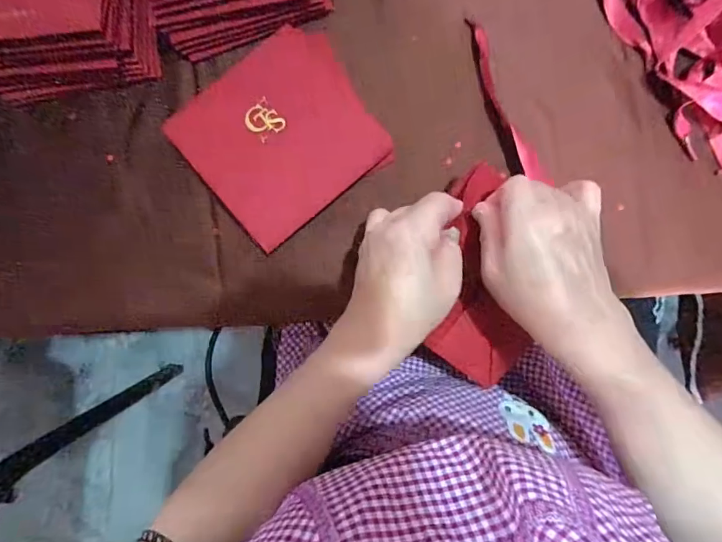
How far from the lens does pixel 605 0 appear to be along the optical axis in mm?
386

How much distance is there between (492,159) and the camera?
378 mm

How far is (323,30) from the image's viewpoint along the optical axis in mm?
395

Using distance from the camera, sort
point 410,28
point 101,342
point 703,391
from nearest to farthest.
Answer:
point 410,28 → point 703,391 → point 101,342

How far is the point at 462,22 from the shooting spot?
39.8 cm

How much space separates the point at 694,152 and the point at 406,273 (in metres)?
0.290

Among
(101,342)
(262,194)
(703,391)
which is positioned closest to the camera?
(262,194)

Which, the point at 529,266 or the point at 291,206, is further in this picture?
the point at 291,206

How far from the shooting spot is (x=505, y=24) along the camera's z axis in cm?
40.2

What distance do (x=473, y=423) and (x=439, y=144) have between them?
0.239 metres

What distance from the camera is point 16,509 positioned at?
0.802 m

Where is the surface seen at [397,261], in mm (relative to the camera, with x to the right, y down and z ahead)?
(23, -6, 270)

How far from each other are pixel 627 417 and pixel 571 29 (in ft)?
1.098

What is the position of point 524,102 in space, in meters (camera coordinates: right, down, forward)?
(0.151, -0.155, 0.400)

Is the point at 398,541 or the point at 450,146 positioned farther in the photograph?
the point at 450,146

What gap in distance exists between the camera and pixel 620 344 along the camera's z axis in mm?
272

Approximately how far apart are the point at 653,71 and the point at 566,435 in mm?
324

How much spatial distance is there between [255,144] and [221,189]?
0.048 m

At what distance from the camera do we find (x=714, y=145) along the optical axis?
1.204ft

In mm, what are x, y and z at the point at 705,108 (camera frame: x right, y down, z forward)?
(285, -134, 358)

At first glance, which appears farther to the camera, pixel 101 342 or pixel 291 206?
pixel 101 342

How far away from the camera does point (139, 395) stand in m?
0.733

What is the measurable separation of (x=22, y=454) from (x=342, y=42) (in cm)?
64.4
